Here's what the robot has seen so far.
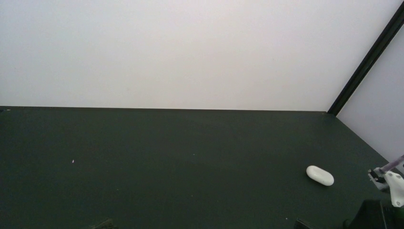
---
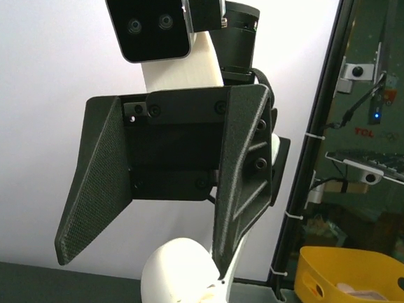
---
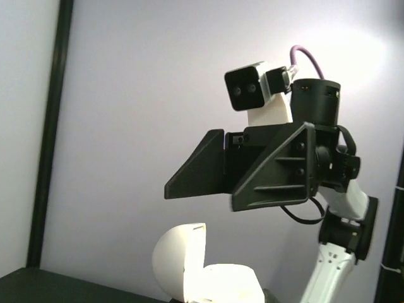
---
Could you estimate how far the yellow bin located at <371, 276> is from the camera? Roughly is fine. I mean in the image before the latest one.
86 centimetres.
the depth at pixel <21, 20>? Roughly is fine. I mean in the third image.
75 centimetres.
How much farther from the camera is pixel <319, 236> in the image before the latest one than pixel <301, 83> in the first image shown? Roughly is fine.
209 centimetres.
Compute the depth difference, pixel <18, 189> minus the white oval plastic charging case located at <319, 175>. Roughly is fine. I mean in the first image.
-15 centimetres.
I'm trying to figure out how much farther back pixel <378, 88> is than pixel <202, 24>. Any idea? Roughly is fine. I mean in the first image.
18 centimetres.
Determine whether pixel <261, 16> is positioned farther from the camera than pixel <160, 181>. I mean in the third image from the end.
Yes.
